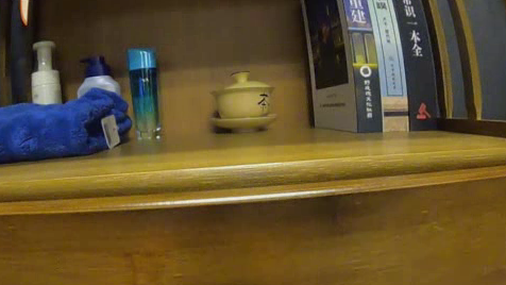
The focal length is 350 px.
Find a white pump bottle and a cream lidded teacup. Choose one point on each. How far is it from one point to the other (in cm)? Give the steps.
White pump bottle: at (45, 73), depth ~ 50.8 cm
Cream lidded teacup: at (245, 99), depth ~ 48.3 cm
Gap in the image plane ~ 33.2 cm
Depth gap = 50.8 - 48.3 = 2.5 cm
Total distance = sqrt(gap in the image plane**2 + depth gap**2) = sqrt(33.2**2 + 2.5**2) = 33.3 cm
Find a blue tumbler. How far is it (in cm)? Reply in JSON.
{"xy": [144, 91], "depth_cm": 53.0}
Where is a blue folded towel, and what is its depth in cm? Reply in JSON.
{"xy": [36, 129], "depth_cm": 31.1}
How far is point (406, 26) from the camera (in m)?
0.335
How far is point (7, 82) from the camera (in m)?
0.459
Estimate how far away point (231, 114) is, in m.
0.494
